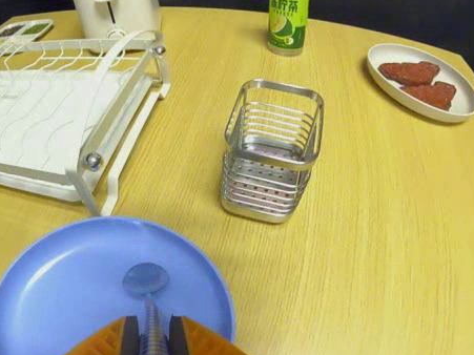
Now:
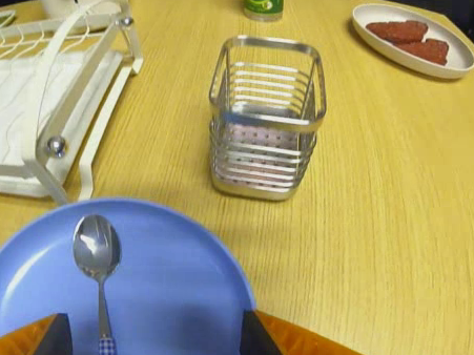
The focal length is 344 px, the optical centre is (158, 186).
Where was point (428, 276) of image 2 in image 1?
[398, 299]
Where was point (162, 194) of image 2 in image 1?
[175, 211]
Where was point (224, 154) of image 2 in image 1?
[232, 181]
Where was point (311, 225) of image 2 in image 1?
[301, 247]
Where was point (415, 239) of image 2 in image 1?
[391, 266]
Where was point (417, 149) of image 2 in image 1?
[407, 187]
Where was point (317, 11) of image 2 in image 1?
[336, 47]
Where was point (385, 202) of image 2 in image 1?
[368, 231]
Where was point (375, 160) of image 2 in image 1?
[366, 194]
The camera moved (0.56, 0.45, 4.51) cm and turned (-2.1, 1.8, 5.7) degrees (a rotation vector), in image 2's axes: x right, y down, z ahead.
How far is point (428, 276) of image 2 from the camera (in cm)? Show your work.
In image 1: (398, 299)
Lens distortion: too large to triangulate
Depth ≈ 18.6 cm
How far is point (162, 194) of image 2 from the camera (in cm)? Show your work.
In image 1: (175, 211)
Lens distortion: small
Corrected for the turn = (175, 211) rotated by (2.1, -1.8, -5.7) degrees = (166, 197)
Parallax in x = 166 - 162 = 4 px, too small to triangulate
Depth ≈ 27.6 cm
